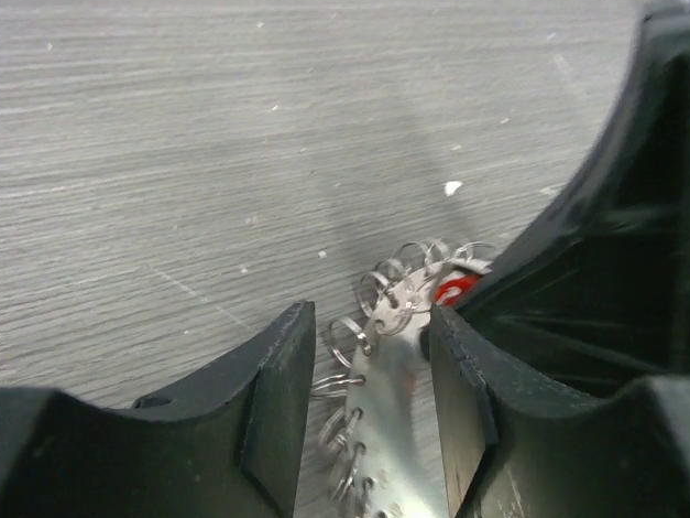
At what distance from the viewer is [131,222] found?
192 mm

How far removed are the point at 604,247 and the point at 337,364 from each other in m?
0.115

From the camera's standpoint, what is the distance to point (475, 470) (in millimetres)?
80

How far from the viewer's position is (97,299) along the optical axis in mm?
178

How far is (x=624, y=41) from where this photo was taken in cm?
35.6

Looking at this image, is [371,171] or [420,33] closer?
[371,171]

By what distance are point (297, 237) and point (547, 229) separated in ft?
0.375

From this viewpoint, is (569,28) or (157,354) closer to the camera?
(157,354)

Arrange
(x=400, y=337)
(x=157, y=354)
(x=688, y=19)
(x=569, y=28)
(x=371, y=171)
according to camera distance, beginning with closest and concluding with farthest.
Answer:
(x=688, y=19)
(x=157, y=354)
(x=400, y=337)
(x=371, y=171)
(x=569, y=28)

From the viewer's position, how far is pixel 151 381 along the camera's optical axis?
17.2 centimetres

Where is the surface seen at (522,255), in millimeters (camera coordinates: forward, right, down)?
(128, 49, -1)

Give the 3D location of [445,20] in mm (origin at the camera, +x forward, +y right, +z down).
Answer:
(298, 64, -152)

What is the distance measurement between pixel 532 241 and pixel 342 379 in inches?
3.84

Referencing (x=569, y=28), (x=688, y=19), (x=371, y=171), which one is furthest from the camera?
(x=569, y=28)

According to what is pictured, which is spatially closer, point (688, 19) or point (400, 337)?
point (688, 19)

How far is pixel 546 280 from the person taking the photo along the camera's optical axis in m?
0.125

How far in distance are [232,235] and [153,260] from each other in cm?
3.2

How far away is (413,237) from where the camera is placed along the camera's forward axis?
0.746ft

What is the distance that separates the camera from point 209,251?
0.645 feet

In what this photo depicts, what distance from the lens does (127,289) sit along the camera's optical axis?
182mm

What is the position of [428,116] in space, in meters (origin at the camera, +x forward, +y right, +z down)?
(0.262, 0.047, -0.079)

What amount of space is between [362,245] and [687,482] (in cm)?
18.9

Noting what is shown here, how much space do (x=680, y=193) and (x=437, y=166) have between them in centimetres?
16.8
